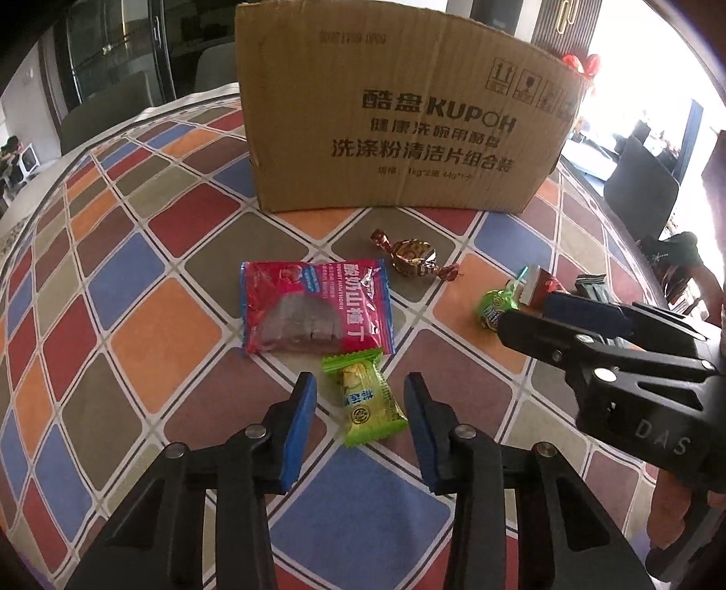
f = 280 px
I'm wondering whether the red snack packet @ (331, 308) is less wide than 2.7 centimetres. True or false?

False

Give me the direct distance from the red snack packet @ (331, 308) to the cardboard box @ (369, 103). Tell me briefly.

Around 11.5 centimetres.

what length is the red snack packet @ (331, 308)
Tell me briefly.

Looks like 8.0 centimetres.

